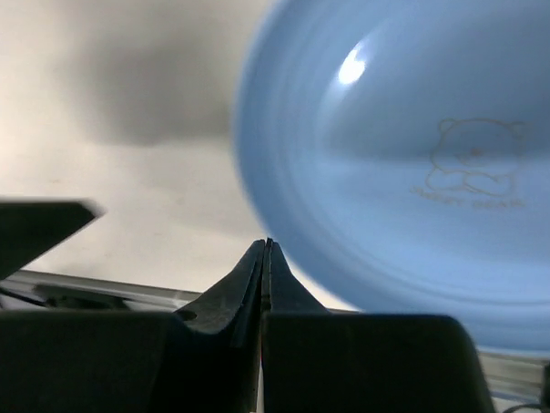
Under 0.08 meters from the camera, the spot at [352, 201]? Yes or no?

no

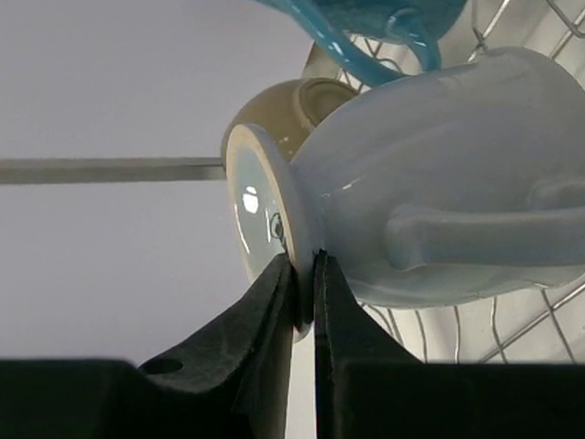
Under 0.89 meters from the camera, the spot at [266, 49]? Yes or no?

yes

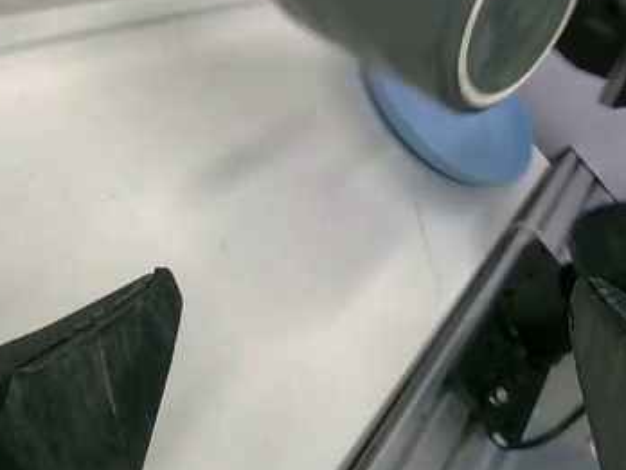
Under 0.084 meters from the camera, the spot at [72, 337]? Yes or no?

no

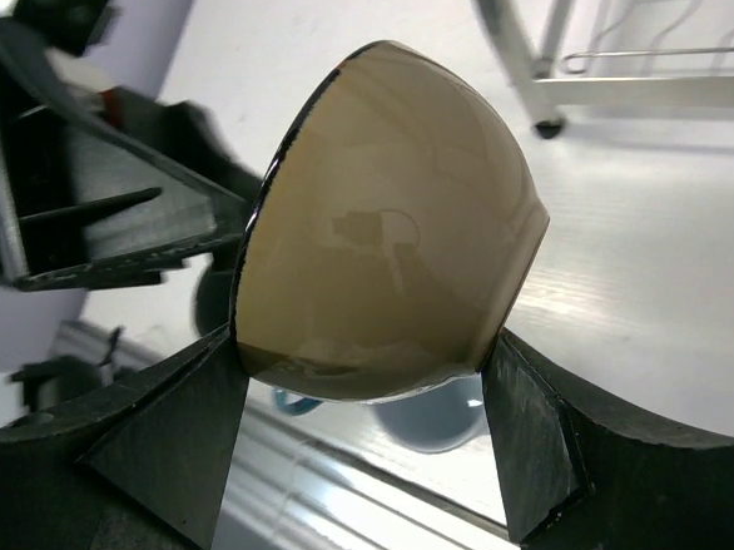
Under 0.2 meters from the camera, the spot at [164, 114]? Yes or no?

no

